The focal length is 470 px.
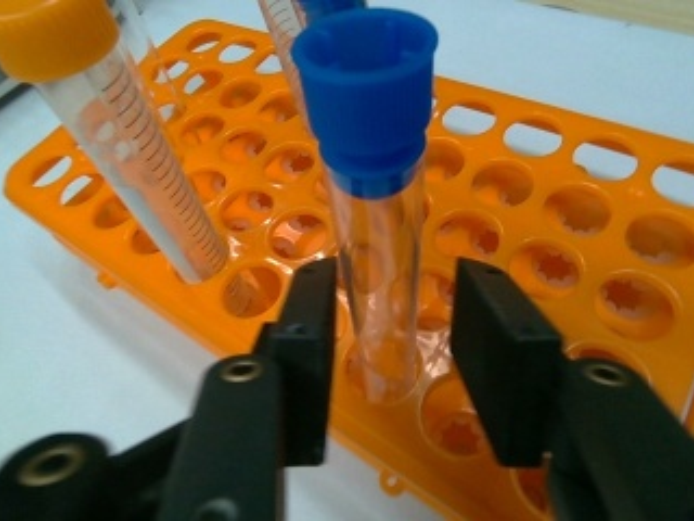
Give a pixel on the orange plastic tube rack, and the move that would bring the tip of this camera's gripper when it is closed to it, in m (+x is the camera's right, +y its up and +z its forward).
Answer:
(586, 207), offset (0.060, 0.022, 0.024)

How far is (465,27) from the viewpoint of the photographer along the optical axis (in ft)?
0.881

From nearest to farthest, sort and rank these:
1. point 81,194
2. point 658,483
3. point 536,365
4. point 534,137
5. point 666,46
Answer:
point 658,483
point 536,365
point 81,194
point 534,137
point 666,46

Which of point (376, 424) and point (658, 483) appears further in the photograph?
point (376, 424)

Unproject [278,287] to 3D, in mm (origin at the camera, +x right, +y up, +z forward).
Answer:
(-20, -8, 138)

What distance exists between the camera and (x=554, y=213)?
0.452ft

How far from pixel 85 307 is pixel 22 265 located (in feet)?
0.167

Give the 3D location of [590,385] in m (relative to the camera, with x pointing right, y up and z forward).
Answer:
(0.033, -0.017, 0.063)

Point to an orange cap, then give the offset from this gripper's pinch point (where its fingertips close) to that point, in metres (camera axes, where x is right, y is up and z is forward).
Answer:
[44, 31], offset (-0.057, 0.043, -0.038)

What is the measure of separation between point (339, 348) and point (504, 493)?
4.6 centimetres

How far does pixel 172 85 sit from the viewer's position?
20.2cm

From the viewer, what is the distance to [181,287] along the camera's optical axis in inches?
5.55

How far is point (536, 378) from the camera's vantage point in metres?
0.068

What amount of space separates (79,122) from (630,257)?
13.2cm

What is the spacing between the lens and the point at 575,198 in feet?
0.448

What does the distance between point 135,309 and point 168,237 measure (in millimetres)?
91

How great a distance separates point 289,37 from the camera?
0.460 ft

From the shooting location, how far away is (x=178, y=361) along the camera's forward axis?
0.182 meters

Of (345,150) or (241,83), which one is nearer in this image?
(345,150)

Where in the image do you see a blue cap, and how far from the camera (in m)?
(382, 189), 0.054 m
